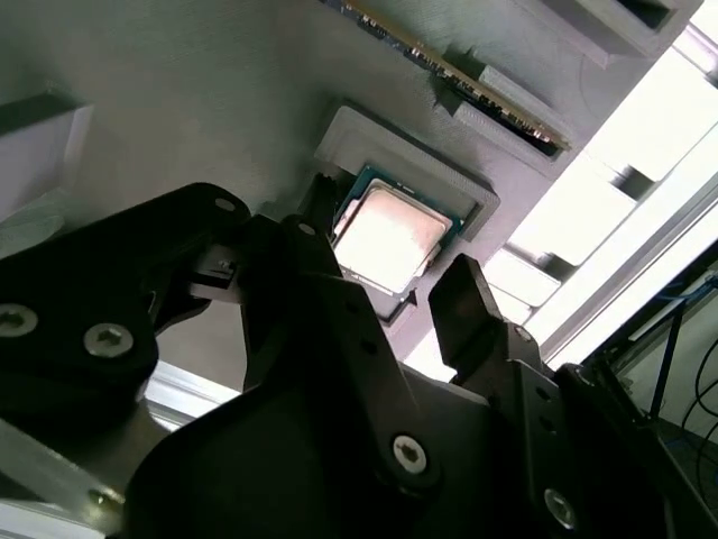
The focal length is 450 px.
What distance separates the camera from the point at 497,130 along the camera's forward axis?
117mm

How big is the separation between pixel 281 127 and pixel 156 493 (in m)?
0.112

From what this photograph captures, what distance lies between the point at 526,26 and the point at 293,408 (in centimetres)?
12.0

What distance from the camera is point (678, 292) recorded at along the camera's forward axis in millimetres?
932

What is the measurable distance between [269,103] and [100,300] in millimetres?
87

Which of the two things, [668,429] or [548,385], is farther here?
[668,429]

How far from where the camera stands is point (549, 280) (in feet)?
0.581

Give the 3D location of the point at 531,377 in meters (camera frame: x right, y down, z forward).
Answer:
(0.038, 0.025, 0.097)

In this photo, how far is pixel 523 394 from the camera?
0.295 ft

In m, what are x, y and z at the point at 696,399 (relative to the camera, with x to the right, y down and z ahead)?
(0.933, 0.368, 1.211)

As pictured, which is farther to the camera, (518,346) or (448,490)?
(518,346)

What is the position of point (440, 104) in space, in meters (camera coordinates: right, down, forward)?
(0.025, -0.049, 0.135)

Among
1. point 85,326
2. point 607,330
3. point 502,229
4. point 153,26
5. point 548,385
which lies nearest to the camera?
point 85,326

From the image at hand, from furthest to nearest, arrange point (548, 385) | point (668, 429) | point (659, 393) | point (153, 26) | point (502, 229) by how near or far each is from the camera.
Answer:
point (668, 429) > point (659, 393) > point (502, 229) > point (153, 26) > point (548, 385)

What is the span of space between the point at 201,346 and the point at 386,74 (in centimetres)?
13.0

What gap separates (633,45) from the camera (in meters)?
0.106

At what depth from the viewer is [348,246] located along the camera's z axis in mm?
151

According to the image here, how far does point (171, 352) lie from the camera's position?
190mm

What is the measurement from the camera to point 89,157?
14.6 centimetres

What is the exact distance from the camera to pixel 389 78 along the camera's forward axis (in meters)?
0.132

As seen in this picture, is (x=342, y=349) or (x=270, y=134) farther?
(x=270, y=134)

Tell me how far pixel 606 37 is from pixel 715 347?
133.4 centimetres

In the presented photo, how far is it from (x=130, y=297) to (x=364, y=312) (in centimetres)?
4.3
